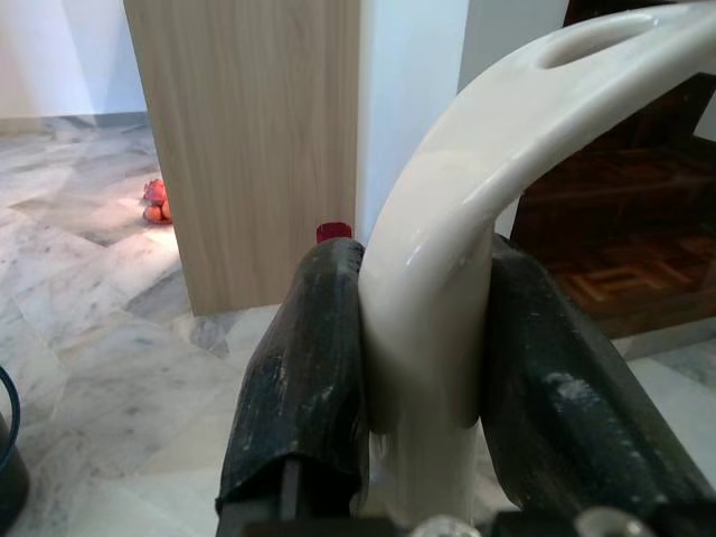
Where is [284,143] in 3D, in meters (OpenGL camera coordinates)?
(-0.177, 0.277, -1.045)

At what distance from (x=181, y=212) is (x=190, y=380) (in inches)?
15.75

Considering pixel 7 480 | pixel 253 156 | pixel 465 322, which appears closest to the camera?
pixel 465 322

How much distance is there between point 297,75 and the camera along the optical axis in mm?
971

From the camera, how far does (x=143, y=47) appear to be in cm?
89.0

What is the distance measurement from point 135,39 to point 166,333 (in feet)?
2.277

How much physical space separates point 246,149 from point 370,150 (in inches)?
11.39

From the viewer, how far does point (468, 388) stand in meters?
0.070

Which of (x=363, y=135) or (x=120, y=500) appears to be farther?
(x=363, y=135)

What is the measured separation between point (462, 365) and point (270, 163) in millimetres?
1053

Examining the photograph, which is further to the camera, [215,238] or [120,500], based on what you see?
[215,238]

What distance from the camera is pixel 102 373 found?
1.053 m

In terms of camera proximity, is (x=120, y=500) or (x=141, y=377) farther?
(x=141, y=377)

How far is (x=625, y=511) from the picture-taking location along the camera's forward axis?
0.071 m

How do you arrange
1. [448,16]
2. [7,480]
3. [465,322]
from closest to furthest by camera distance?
[465,322]
[448,16]
[7,480]

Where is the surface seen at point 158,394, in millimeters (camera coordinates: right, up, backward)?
(-458, -297, -1012)

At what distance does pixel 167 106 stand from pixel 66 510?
0.804 m

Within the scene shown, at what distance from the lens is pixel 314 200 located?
3.744ft

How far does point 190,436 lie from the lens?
920 mm

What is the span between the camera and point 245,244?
1.163 m

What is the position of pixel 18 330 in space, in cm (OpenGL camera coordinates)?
(-89.3, -17.6, -116.3)

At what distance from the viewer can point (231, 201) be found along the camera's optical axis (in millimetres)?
1090

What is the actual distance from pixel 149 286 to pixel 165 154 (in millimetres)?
504
